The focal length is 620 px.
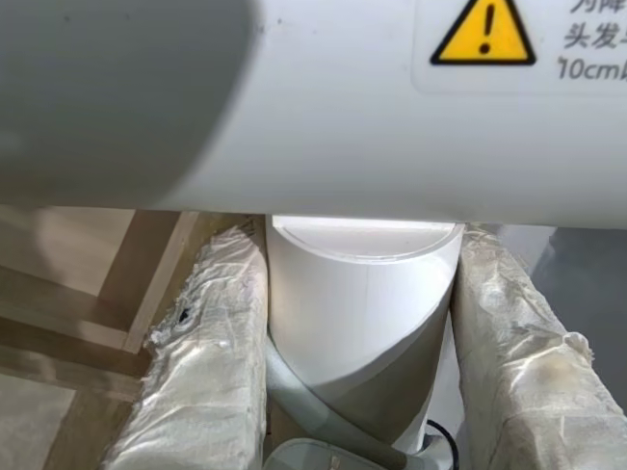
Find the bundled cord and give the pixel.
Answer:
(342, 429)

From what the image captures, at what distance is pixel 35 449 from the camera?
3.045 feet

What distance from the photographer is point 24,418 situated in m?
0.912

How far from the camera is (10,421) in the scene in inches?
35.36

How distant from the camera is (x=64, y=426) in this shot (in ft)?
2.982

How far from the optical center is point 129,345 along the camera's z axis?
0.587m

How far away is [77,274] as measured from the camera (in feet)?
2.065
